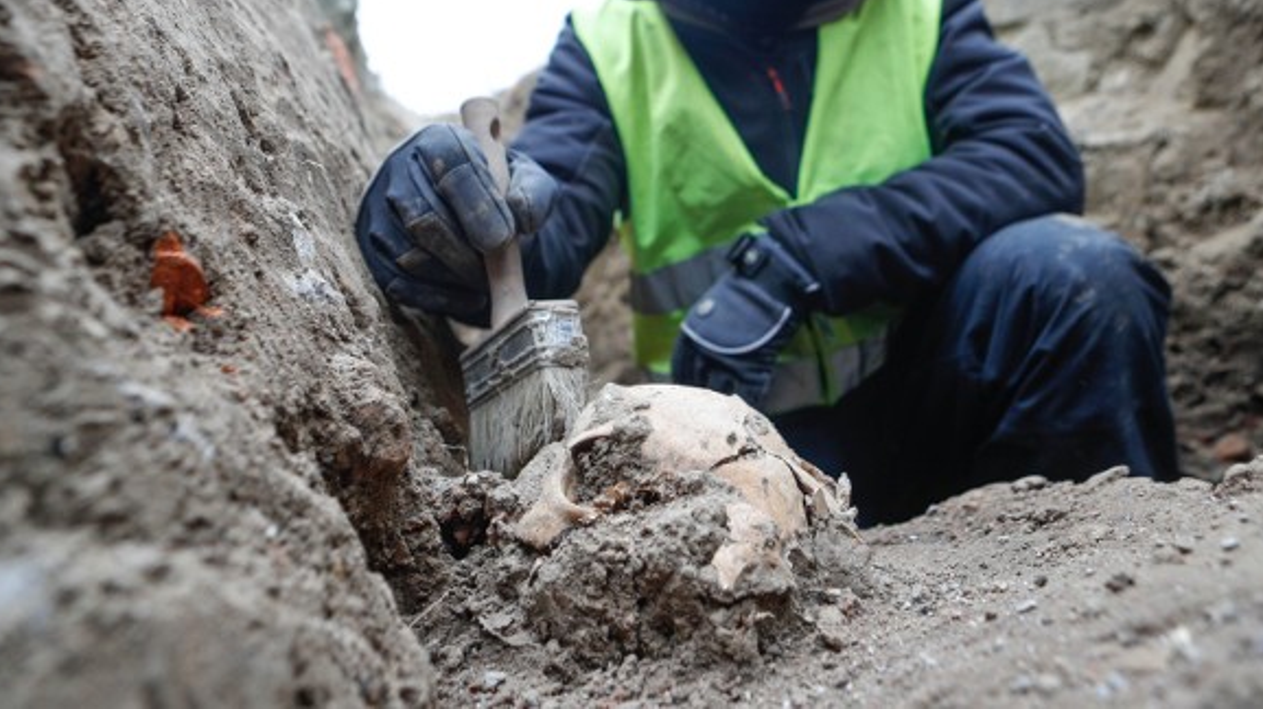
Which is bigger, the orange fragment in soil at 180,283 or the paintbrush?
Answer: paintbrush
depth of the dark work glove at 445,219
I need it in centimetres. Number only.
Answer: 85.9
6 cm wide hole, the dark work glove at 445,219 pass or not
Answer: Nope
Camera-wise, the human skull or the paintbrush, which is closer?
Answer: human skull
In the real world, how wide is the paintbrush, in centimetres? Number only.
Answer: 7.6
